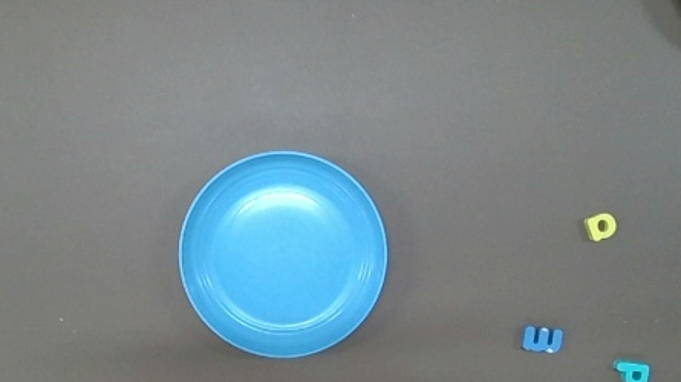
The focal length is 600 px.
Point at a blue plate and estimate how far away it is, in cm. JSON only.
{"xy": [283, 249], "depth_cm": 58.2}
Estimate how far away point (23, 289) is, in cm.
60.4
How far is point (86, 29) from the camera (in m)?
0.580
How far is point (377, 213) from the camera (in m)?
0.556
